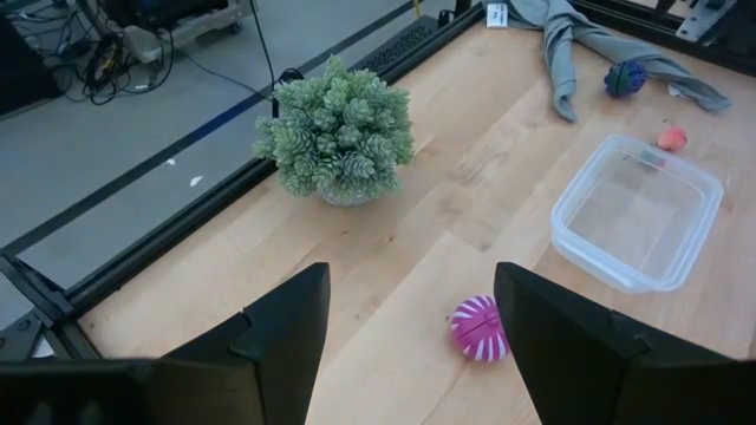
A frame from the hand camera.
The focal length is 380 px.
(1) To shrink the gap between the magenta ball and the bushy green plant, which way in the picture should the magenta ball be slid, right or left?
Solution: left
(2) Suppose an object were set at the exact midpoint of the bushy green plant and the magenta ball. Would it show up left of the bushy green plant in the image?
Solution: no
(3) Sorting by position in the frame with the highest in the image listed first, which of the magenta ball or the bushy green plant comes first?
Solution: the bushy green plant
